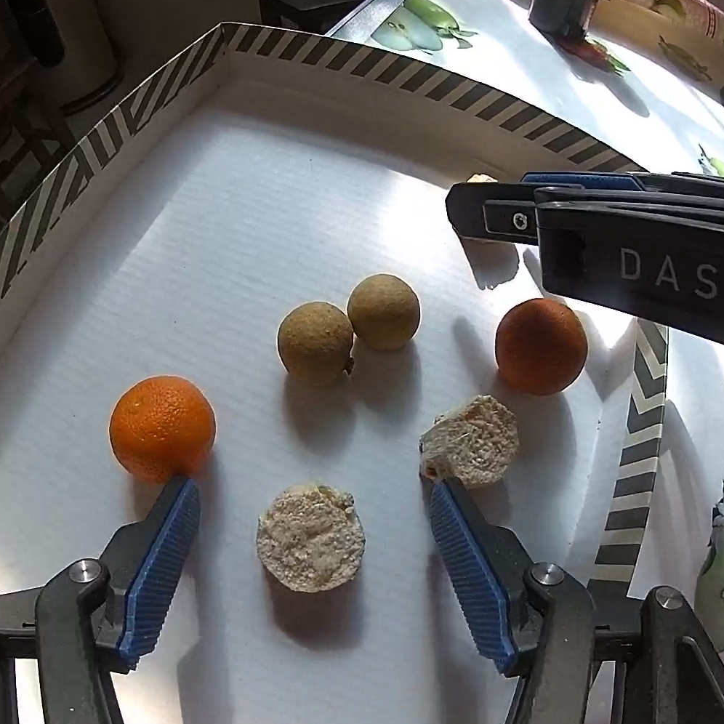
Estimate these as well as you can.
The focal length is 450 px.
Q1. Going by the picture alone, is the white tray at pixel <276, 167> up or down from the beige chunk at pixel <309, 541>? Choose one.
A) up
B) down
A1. A

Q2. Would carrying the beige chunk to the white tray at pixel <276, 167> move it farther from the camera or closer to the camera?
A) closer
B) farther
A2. B

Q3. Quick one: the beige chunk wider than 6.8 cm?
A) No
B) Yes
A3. A

